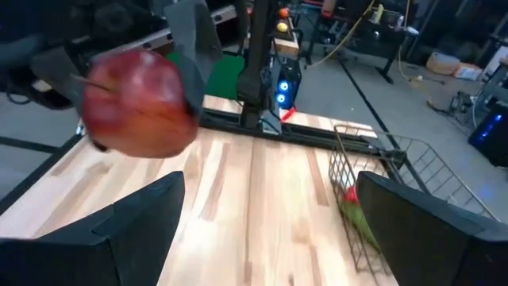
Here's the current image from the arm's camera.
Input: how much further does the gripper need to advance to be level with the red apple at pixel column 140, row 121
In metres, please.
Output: About 0.041 metres along the axis.
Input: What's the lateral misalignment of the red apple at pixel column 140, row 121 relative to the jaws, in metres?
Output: 0.072 metres to the left, roughly.
